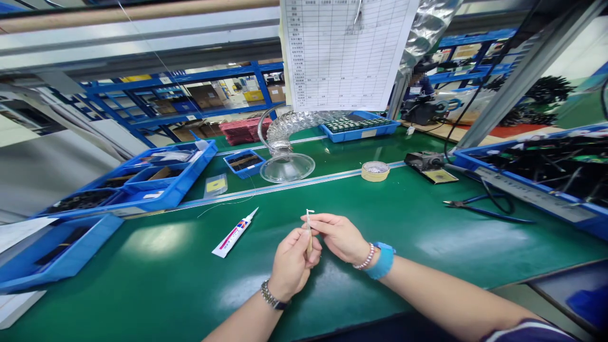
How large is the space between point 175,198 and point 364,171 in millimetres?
647

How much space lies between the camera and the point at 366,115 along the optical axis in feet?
3.317

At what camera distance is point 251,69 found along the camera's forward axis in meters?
1.673

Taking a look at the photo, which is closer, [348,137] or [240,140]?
[348,137]

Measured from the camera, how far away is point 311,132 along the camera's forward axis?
1107 mm

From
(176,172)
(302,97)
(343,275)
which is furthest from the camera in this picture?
(176,172)

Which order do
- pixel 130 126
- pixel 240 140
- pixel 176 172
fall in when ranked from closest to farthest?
pixel 176 172 < pixel 240 140 < pixel 130 126

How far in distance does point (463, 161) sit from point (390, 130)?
0.408 metres

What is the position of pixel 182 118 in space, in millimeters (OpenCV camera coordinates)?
(-1737, -990, 2073)

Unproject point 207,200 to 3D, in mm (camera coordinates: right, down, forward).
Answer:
(-343, 128, 514)

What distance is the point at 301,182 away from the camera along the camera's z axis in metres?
0.535

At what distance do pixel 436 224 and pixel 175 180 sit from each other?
781 millimetres

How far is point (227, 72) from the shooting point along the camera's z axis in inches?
63.22

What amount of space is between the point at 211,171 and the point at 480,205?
948mm

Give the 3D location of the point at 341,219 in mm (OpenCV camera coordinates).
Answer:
(63, 113, 268)

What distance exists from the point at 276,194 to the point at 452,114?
1077 mm

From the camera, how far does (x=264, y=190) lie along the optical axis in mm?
520

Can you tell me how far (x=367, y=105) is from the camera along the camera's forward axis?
1.076 ft

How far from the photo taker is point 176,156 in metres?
0.681

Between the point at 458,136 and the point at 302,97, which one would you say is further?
the point at 458,136

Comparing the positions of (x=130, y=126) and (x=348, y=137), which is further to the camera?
(x=130, y=126)

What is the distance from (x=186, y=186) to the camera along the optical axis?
1.822 ft

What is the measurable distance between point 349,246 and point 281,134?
468 mm
